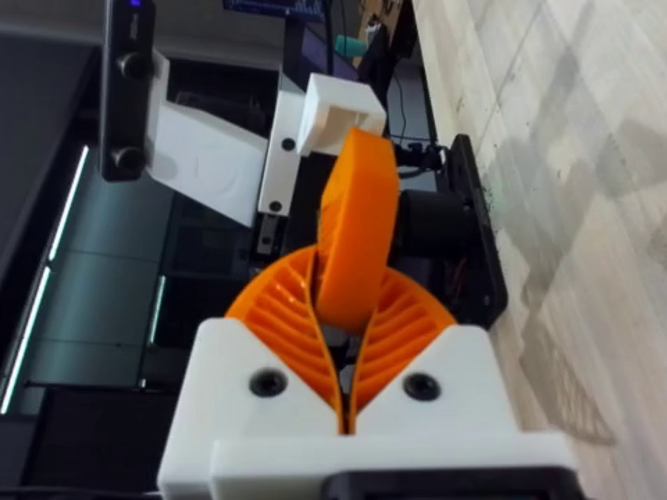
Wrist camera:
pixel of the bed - Not visible
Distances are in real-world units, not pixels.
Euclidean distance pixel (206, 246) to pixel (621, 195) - 3911 mm
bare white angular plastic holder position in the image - (345, 111)
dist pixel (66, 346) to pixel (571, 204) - 3699 mm
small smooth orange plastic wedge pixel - (359, 209)
